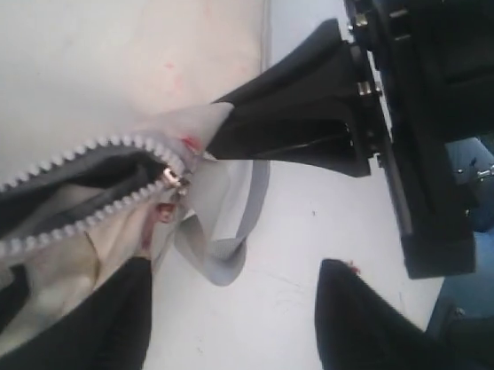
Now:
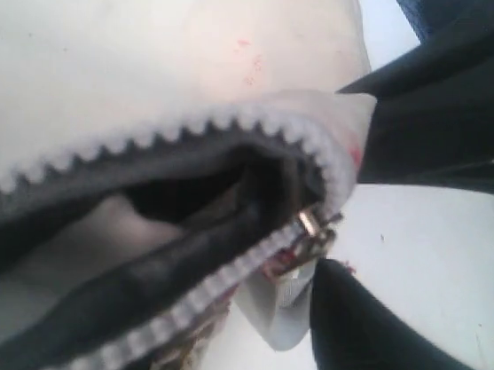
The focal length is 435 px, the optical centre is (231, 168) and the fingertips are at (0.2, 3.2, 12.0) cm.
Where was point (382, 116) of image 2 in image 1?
[238, 115]
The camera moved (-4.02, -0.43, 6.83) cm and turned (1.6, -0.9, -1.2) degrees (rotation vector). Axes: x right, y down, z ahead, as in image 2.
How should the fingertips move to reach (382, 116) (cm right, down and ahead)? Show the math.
In image 1: (238, 115)
Lens distortion: small
Without the rotation = (238, 115) rotated by (-1.6, 0.9, 1.2) degrees = (246, 127)
Disparity in x = 246 − 382 = -136 px
Pixels from centre = 246 − 231 = 15 px
Depth = (focal length × move right − pixels from centre × move ahead) ÷ disparity = (435 × (-4.02) − 15 × 6.83) ÷ (-136) = (-1748.7 − 102.45) ÷ (-136) = -1851.15 ÷ (-136) = 13.6 cm
Right of the camera = (x − centre x) × depth ÷ focal length = (382 − 231) × 13.6 ÷ 435 = 4.7 cm
Down from the camera = (y − centre y) × depth ÷ focal length = (116 − 168) × 13.6 ÷ 435 = -1.6 cm
Offset = (right, down, depth) − fingertips = (4.7, -1.6, 13.6) − (0.2, 3.2, 12.0) = (4.5, -4.8, 1.6) cm
Between the fingers? no
